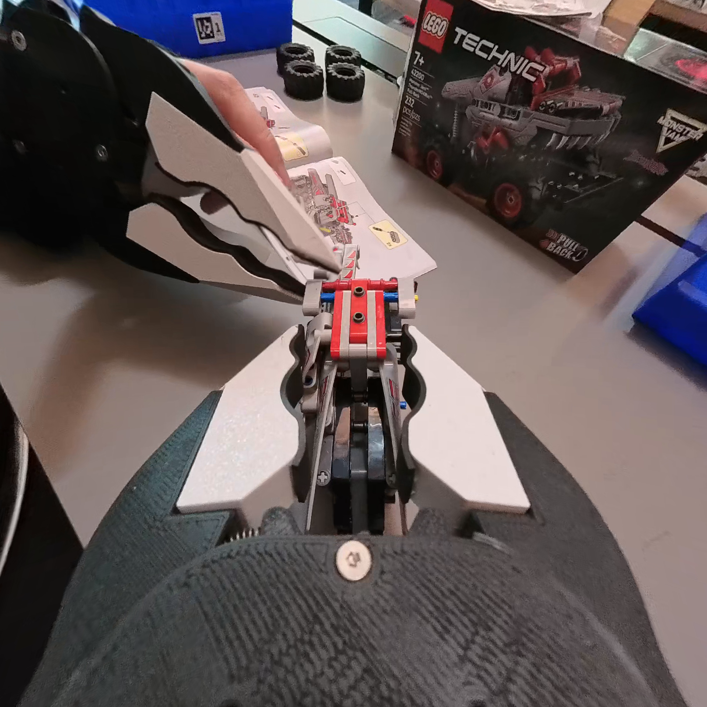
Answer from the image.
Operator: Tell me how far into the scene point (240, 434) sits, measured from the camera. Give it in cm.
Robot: 7.7cm
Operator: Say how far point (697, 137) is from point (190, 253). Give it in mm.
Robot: 333mm
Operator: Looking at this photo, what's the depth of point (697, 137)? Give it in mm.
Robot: 200mm
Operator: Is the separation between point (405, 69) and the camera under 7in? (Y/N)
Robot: N
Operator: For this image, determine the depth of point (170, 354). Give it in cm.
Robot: 21.8cm
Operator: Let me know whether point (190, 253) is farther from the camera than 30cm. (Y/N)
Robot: N
